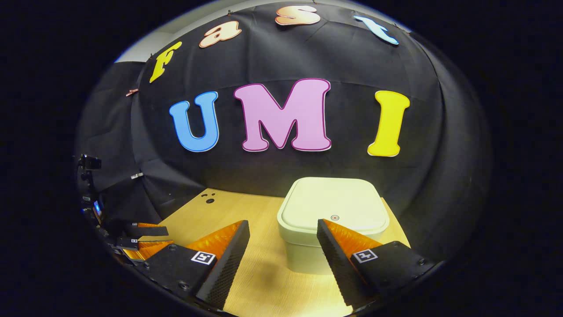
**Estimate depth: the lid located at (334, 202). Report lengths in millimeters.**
The camera is 244 mm from the lid located at (334, 202).

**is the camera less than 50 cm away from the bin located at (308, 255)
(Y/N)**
Y

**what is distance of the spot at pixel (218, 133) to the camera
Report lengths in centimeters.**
About 54.4 cm from the camera.

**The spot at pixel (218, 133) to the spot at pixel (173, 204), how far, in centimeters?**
~62.7 cm

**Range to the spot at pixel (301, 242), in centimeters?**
19.4 cm.

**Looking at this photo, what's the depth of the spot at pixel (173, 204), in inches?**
About 26.3 in.

